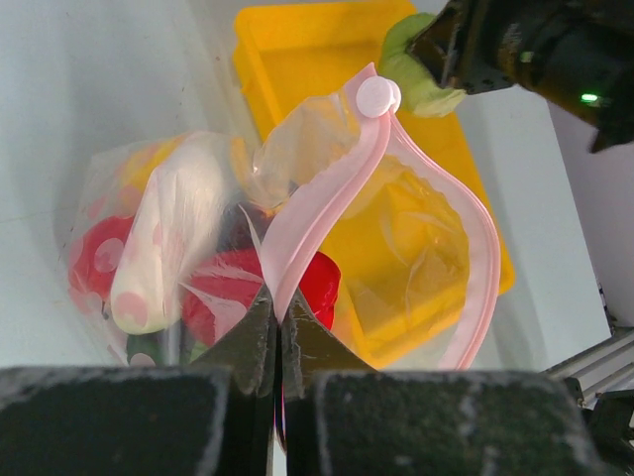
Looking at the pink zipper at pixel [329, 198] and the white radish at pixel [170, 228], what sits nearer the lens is the pink zipper.
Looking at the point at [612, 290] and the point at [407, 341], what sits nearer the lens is the point at [407, 341].
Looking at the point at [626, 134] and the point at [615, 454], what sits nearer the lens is the point at [626, 134].
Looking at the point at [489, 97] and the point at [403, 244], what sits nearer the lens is the point at [403, 244].
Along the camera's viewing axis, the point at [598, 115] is 10.6 inches out.
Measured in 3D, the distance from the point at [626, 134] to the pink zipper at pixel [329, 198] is 9.0 inches.
